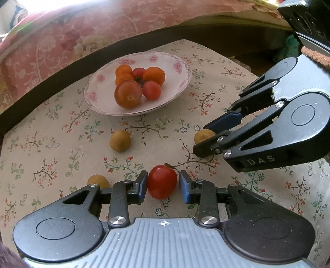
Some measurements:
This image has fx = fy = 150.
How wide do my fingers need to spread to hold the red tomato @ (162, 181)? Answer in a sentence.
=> I'd estimate 2.4 cm.
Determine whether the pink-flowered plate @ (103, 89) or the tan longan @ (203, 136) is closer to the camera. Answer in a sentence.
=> I'd say the tan longan.
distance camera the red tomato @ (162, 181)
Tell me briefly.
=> About 12.0 cm.
